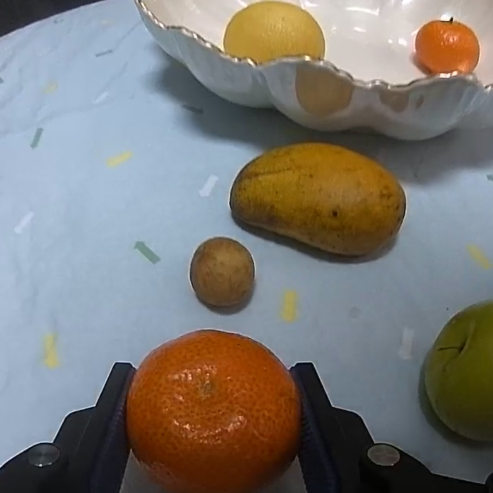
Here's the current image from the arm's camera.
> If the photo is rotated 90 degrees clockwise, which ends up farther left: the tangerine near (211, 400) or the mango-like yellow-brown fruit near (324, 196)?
The tangerine
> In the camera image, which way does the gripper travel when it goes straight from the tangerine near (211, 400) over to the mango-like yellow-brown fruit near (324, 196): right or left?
Right
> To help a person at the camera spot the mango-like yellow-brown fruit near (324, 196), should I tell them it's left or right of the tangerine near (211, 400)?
Right
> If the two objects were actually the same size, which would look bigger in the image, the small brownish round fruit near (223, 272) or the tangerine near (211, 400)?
The tangerine
